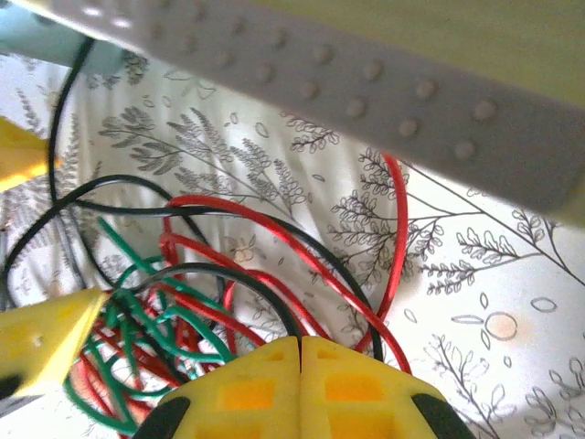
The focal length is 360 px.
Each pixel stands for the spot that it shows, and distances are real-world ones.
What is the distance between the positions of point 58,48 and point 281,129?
0.088 meters

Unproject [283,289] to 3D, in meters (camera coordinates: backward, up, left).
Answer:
(-0.138, -0.027, 0.004)

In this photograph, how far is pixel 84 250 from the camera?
18.0cm

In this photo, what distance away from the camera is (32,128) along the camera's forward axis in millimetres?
186

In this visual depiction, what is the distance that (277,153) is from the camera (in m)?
0.136

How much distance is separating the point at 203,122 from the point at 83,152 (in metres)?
0.072

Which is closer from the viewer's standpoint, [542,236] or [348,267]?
[542,236]

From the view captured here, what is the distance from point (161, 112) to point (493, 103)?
0.146m

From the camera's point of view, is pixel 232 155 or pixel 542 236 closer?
pixel 542 236

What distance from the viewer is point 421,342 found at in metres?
0.123

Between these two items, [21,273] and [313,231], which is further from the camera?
[21,273]

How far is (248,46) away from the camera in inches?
1.78

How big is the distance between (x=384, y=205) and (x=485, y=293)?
4.3 centimetres

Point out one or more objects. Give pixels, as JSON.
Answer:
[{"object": "black cable", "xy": [219, 272]}]

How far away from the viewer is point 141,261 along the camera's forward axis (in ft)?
0.531

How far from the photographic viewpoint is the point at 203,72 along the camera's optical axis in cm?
4.8

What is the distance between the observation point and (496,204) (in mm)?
110

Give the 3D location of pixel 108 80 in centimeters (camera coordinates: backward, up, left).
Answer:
(-16.3, 6.4, 8.6)
